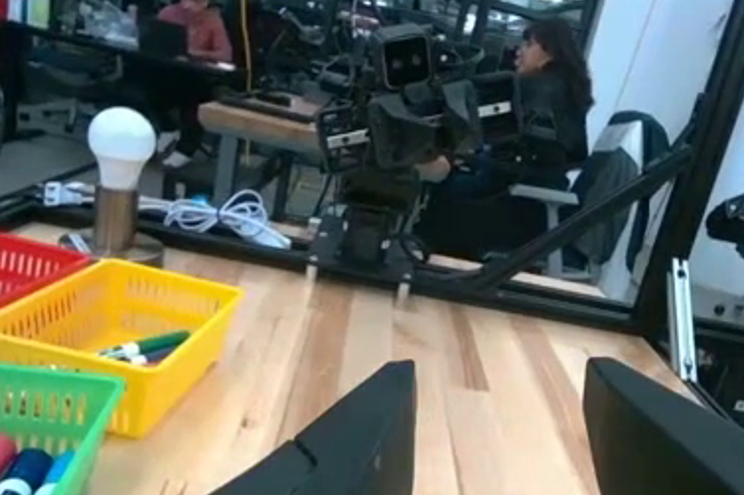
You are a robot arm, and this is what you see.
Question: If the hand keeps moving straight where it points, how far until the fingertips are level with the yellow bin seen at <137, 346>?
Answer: roughly 31.8 cm

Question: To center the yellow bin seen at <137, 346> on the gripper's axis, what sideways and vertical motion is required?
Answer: left 23.5 cm, down 14.6 cm

